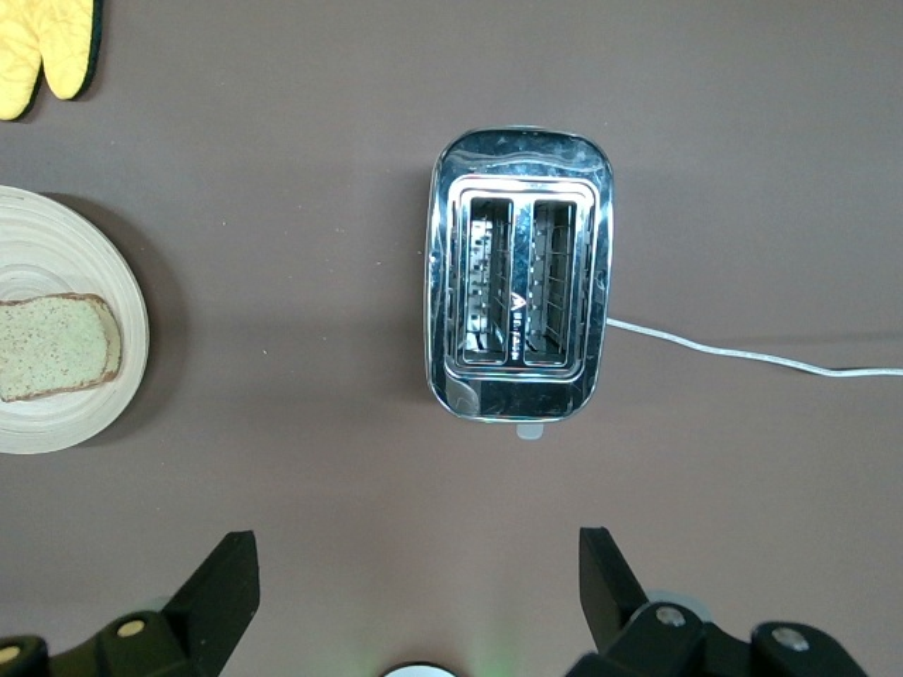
fingertips to the toaster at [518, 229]:
12.9 inches.
